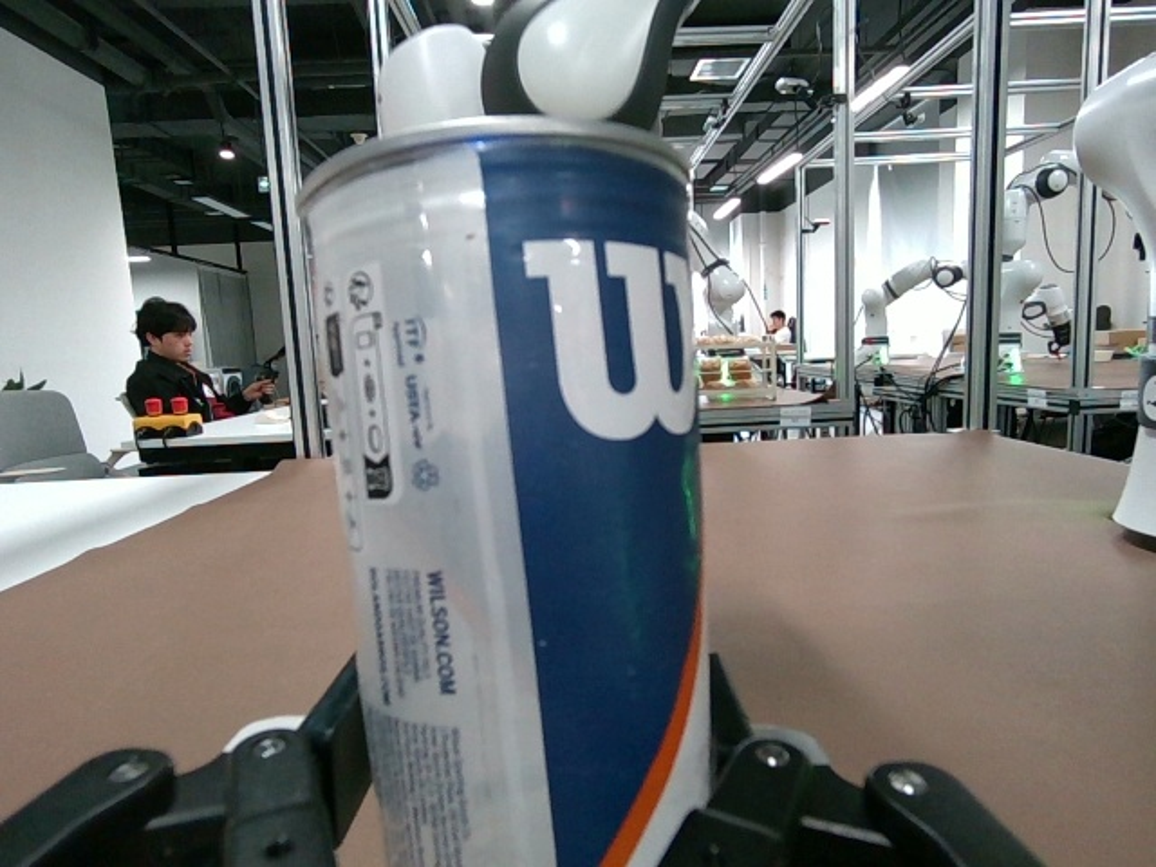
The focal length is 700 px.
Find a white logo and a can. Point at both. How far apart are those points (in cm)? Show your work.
White logo: at (611, 414), depth ≈ 10.6 cm
Can: at (499, 271), depth ≈ 10.0 cm
Gap in the image plane ≈ 2.6 cm
Depth gap = 10.6 - 10.0 = 0.6 cm
Distance = √(gap in the image plane² + depth gap²) = √(2.6² + 0.6²) = 2.7 cm
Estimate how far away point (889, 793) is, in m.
0.101
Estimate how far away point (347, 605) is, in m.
0.521
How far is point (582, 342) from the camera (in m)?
0.103
